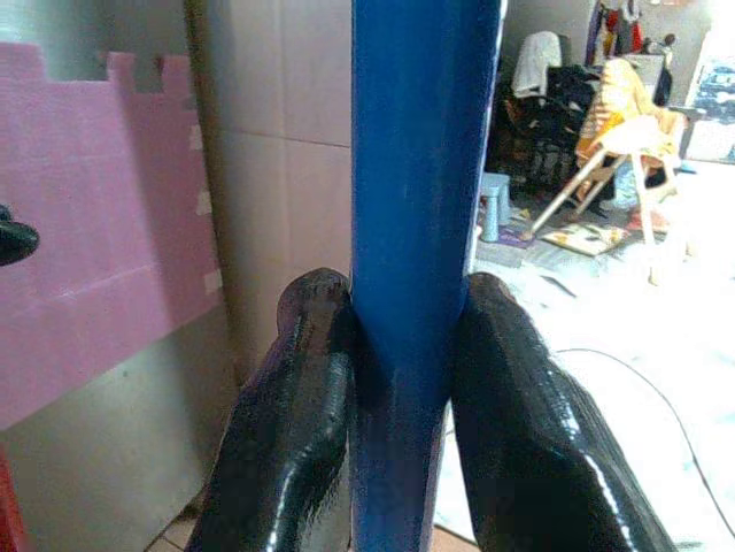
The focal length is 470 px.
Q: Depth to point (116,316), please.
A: Around 660mm
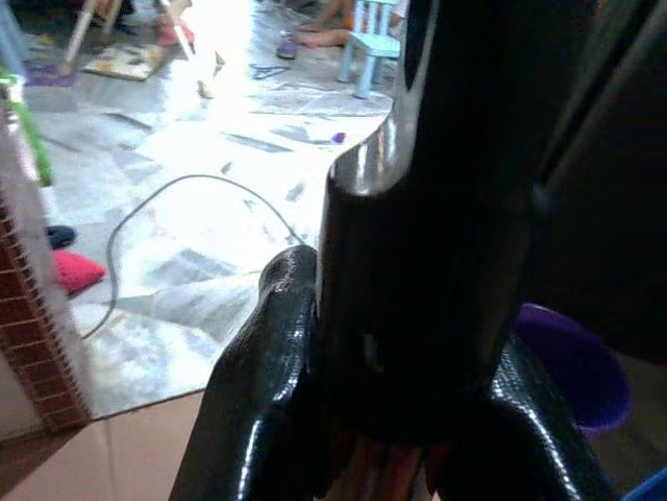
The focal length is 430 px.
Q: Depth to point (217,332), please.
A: Around 1028mm
